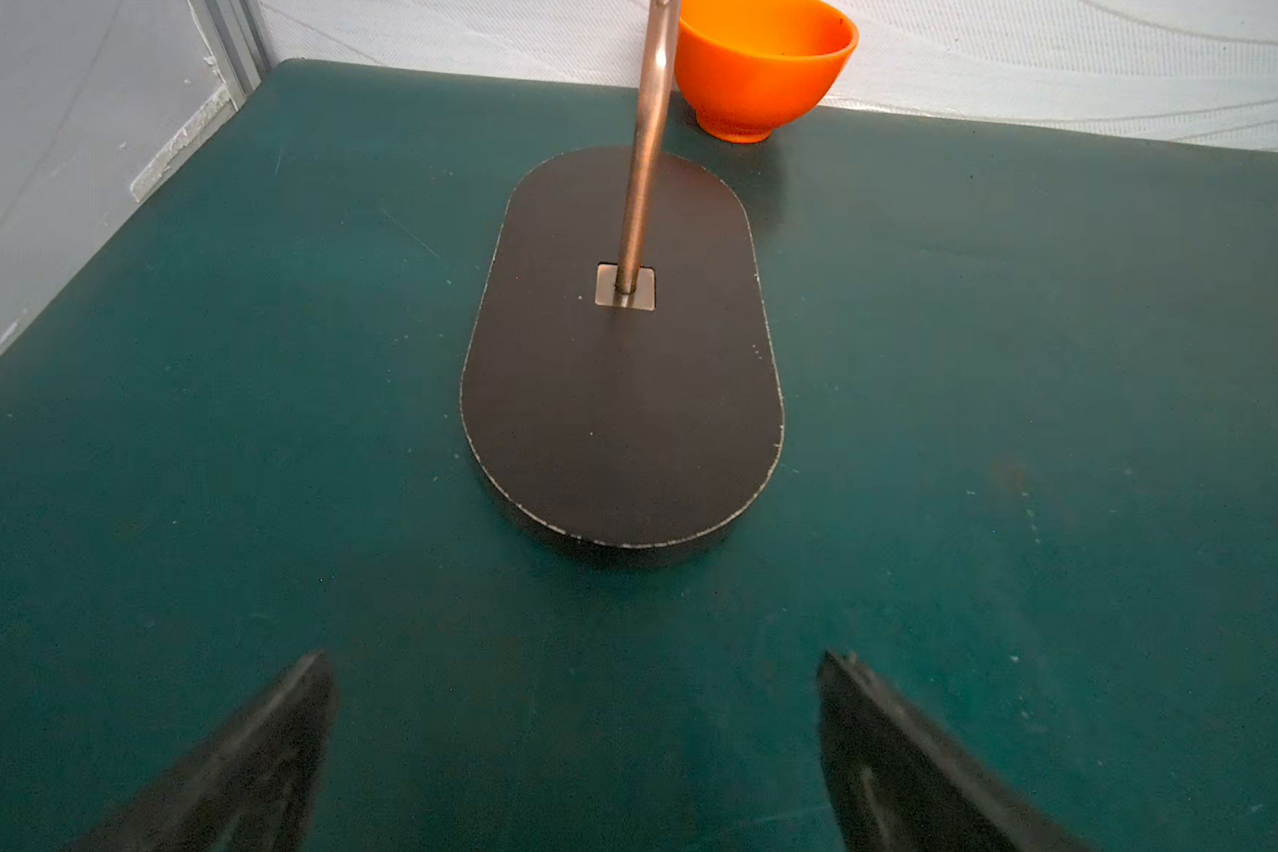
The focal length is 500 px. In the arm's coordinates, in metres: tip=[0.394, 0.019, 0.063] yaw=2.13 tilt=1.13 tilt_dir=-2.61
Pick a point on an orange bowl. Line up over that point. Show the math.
Orange bowl: at (763, 58)
Going straight down, the gripper lands at: (571, 724)
Error right in the picture: about 0.099 m
Error up in the picture: about 0.279 m
Picture right, in the arm's axes = (cos(yaw), sin(yaw)) = (cos(2.13), sin(2.13)) = (-0.531, 0.848)
Picture up, in the arm's axes = (-sin(yaw), cos(yaw)) = (-0.848, -0.531)
Move = error right * picture right + error up * picture up = 0.099 * (-0.531, 0.848) + 0.279 * (-0.848, -0.531) = (-0.289, -0.064) m
Target = tip + move = (0.394, 0.019) + (-0.289, -0.064) = (0.105, -0.045) m
Distance to move = sqrt((-0.289)^2 + (-0.064)^2) = 0.296 m
Already lined up (within 0.02 m)? 0.296 >= 0.02, so no
